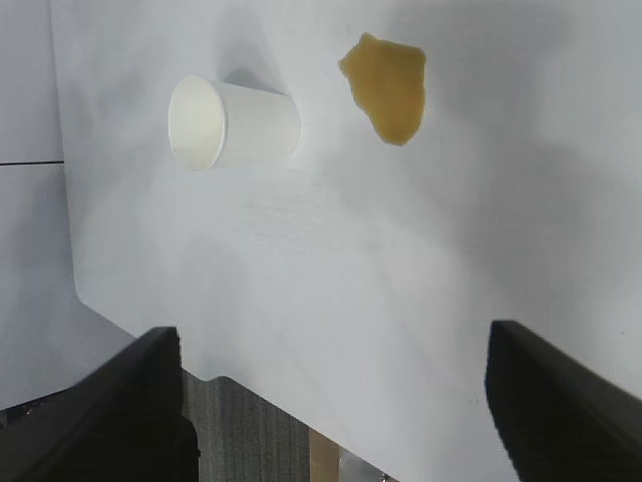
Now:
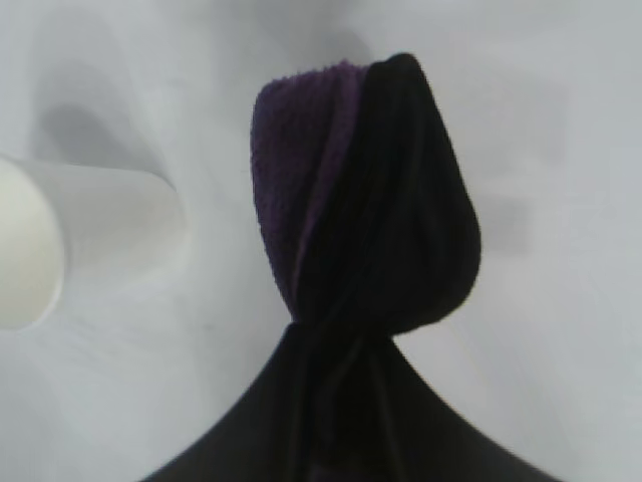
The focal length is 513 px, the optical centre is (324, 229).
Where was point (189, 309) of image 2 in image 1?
[305, 175]
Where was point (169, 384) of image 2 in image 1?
[300, 228]
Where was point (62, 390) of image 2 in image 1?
[244, 252]
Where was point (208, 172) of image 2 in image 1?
[306, 80]
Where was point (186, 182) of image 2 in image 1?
[295, 91]
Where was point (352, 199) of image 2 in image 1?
out of view
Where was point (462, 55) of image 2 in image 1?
out of view
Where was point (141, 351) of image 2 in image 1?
[283, 212]
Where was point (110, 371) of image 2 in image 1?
[268, 230]
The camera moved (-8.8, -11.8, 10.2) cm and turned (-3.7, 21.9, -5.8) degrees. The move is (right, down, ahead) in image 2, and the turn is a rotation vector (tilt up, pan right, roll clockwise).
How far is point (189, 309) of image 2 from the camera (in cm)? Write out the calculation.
Same point in image 1: (305, 175)
Lens distortion: small
Corrected for the turn = (305, 175) rotated by (3.7, -21.9, 5.8) degrees = (103, 122)
Shift in y = 122 − 309 = -187 px
Pixels from centre = 122 − 229 = -107 px
Depth = (focal length × move down − pixels from centre × move ahead) ÷ shift = (513 × (-11.8) − (-107) × 10.2) ÷ (-187) = (-6053.4 − (-1091.4)) ÷ (-187) = -4962 ÷ (-187) = 26.5 cm
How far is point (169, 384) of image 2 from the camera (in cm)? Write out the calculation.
Same point in image 1: (300, 228)
Lens distortion: small
Corrected for the turn = (300, 228) rotated by (3.7, -21.9, 5.8) degrees = (91, 179)
Shift in y = 179 − 384 = -205 px
Pixels from centre = 179 − 229 = -50 px
Depth = (focal length × move down − pixels from centre × move ahead) ÷ shift = (513 × (-11.8) − (-50) × 10.2) ÷ (-205) = (-6053.4 − (-510)) ÷ (-205) = -5543.4 ÷ (-205) = 27.0 cm
